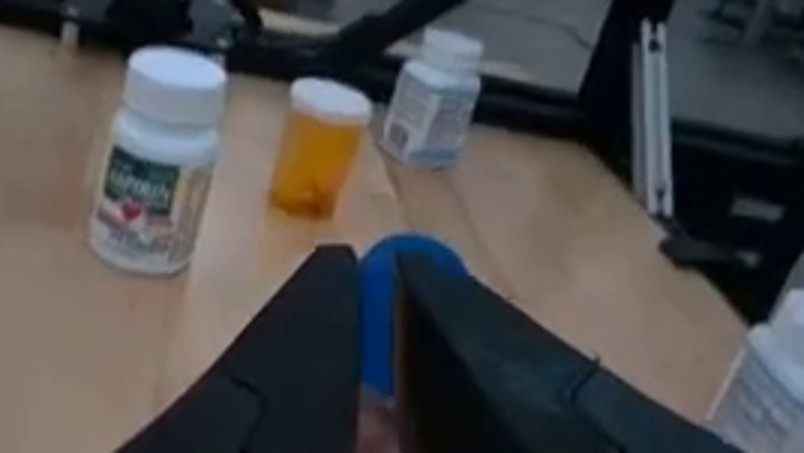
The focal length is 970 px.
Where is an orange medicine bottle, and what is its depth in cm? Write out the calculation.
Position in the image: (328, 118)
Edges: (306, 213), (335, 82)
Span in pixels = √((335 − 306)² + (213 − 82)²) = 134 px
True span ≈ 7.4 cm
Depth = focal length × true span ÷ span in pixels = 970 × 7.4 ÷ 134 = 53.6 cm
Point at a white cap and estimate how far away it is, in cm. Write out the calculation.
Position in the image: (175, 79)
Edges: (126, 78), (223, 94)
Span in pixels = √((223 − 126)² + (94 − 78)²) = 98 px
True span ≈ 4.2 cm
Depth = focal length × true span ÷ span in pixels = 970 × 4.2 ÷ 98 = 41.6 cm
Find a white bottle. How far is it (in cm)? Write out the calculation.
Position in the image: (154, 184)
Edges: (109, 149), (211, 173)
Span in pixels = √((211 − 109)² + (173 − 149)²) = 105 px
True span ≈ 4.6 cm
Depth = focal length × true span ÷ span in pixels = 970 × 4.6 ÷ 105 = 42.5 cm
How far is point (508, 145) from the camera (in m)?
0.737
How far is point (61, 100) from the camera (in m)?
0.603
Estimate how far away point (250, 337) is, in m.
0.081
